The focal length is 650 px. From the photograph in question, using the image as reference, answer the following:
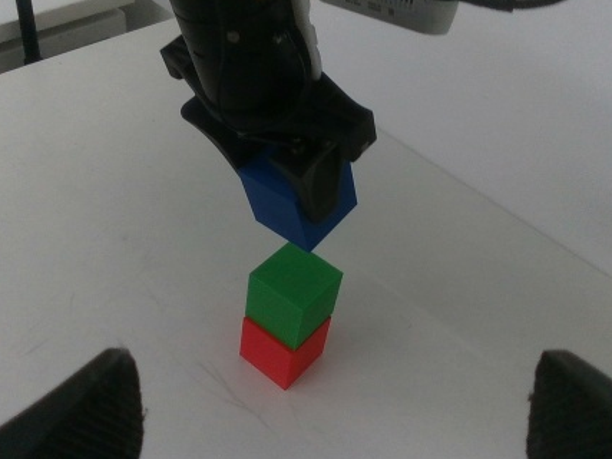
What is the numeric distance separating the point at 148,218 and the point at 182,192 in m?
0.050

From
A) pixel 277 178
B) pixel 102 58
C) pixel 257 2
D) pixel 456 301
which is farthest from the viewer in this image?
pixel 102 58

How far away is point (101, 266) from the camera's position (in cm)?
59.8

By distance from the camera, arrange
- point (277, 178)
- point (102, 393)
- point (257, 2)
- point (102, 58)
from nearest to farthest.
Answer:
point (102, 393)
point (257, 2)
point (277, 178)
point (102, 58)

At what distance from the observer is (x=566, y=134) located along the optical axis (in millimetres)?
637

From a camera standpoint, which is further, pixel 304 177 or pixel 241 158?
pixel 241 158

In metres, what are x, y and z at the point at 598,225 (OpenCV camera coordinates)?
(0.297, -0.004, 0.663)

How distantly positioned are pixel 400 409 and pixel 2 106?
1.789 ft

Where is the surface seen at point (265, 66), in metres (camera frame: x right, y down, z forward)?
(-0.018, -0.074, 0.294)

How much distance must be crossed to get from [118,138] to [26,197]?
0.408 ft

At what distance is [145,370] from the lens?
1.745 ft

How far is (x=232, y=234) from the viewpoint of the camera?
646 mm

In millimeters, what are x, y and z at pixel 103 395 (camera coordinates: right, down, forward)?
(-30, 25, 97)

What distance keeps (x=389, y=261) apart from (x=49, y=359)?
1.070 feet

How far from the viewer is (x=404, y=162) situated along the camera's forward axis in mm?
766

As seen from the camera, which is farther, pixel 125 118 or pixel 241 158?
pixel 125 118

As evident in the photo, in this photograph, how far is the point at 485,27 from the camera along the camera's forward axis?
2.107 ft

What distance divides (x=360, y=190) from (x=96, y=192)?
0.922 ft

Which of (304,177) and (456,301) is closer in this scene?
(304,177)

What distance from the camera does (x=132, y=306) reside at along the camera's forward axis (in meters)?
0.572

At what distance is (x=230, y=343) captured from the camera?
561 mm

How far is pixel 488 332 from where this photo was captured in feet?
2.011

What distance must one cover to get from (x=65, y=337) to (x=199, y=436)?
0.144 meters
